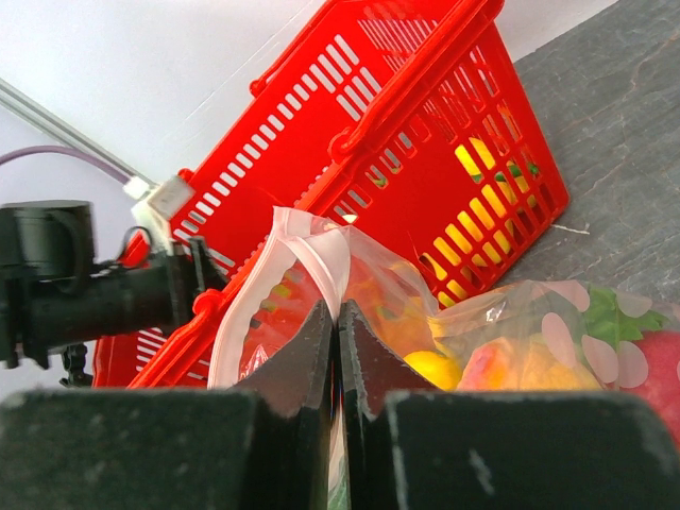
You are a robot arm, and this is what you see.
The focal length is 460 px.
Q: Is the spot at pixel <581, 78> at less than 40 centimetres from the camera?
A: No
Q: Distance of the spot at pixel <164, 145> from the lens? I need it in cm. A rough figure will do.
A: 93 centimetres
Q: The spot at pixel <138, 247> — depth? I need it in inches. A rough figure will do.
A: 22 inches
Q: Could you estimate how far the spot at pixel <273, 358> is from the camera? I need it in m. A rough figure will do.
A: 0.09 metres
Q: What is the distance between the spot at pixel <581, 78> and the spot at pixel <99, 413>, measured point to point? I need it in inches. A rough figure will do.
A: 24 inches
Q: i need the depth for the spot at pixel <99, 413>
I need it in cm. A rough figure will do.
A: 3 centimetres
